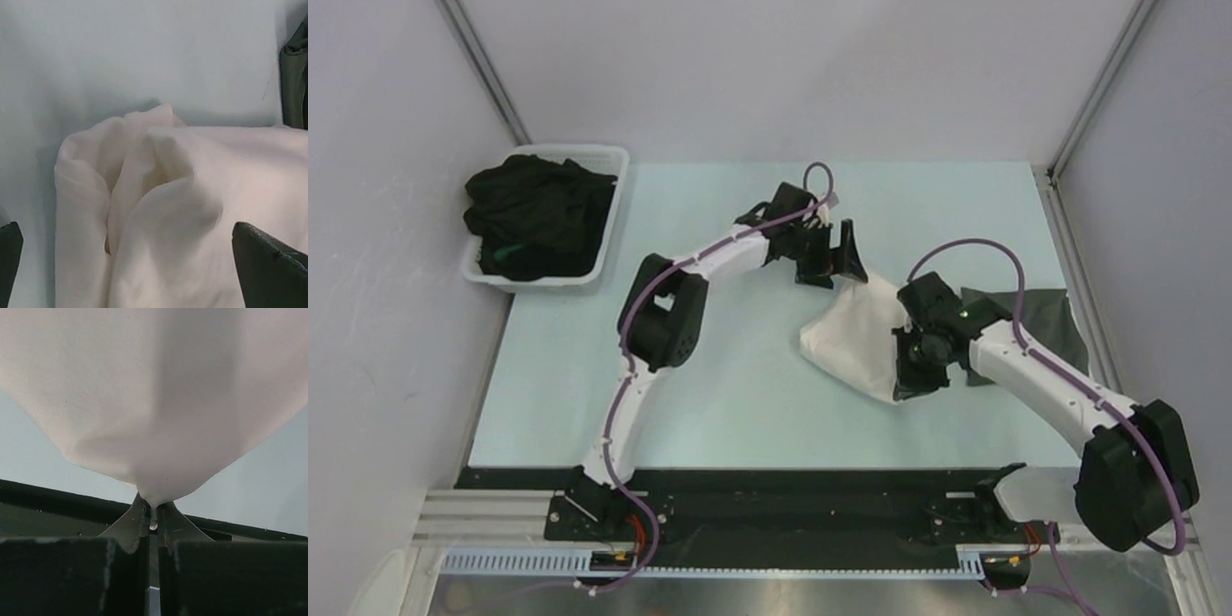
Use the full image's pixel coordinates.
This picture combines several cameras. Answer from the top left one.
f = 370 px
1. How far do I shift left or right to line up with the shirt at pixel (191, 269)?
(a) right: 1 in
(b) left: 1 in
(a)
